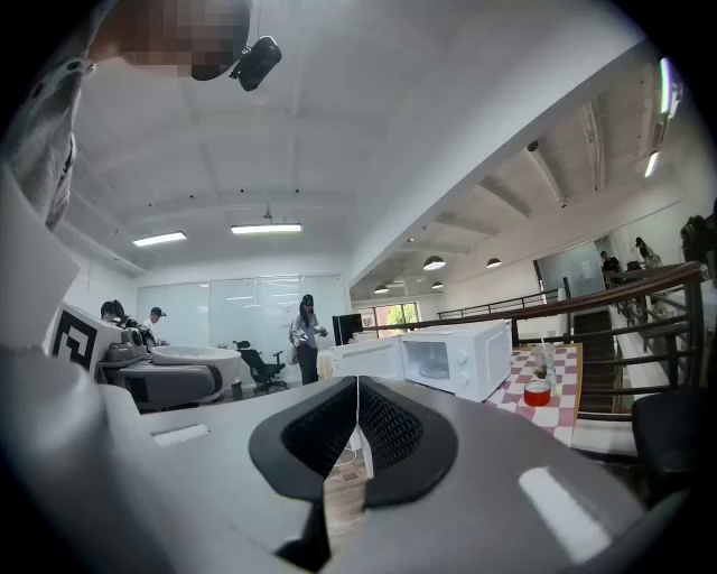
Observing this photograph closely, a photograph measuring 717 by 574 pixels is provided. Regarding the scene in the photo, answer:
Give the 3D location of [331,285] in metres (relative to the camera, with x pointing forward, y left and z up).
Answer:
(4.081, 0.667, 0.123)

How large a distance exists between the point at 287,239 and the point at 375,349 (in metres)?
3.869

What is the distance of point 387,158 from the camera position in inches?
85.67

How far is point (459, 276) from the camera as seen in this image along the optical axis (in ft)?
19.734

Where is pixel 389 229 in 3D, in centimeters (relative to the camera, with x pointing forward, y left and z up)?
(237.3, -45.0, 89.4)

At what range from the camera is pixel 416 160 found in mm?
1657

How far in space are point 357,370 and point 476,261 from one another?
6.633 metres

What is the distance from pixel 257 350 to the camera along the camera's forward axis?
126.73 inches

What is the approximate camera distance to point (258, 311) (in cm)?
340.5

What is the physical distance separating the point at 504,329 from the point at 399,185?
7.024ft

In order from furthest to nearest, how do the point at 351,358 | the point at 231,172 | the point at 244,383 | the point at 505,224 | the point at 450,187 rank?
the point at 505,224 → the point at 244,383 → the point at 231,172 → the point at 450,187 → the point at 351,358

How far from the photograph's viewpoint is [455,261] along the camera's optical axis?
20.115ft

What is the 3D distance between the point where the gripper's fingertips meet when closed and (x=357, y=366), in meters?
0.725

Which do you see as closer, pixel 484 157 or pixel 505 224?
pixel 484 157

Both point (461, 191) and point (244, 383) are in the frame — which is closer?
point (461, 191)

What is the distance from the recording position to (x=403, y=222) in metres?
2.042

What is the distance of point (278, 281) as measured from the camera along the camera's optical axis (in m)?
3.676

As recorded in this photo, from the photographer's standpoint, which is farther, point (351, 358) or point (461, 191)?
point (461, 191)

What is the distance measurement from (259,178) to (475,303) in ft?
24.336

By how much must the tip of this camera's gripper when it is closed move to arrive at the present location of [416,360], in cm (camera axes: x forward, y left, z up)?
(75.1, -32.1, -32.8)

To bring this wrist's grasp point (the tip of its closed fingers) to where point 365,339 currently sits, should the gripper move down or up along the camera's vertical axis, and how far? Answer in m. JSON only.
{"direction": "down", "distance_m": 0.555}

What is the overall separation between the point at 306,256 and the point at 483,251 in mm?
5965

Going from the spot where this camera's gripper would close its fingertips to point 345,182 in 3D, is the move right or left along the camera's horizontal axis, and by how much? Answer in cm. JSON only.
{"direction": "left", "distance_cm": 24.6}

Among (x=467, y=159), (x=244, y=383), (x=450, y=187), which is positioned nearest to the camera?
(x=467, y=159)

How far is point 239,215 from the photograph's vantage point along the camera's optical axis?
303.6 centimetres

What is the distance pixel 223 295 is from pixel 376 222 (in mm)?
3561

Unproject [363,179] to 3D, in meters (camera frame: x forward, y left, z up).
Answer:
(2.897, -0.097, 2.107)
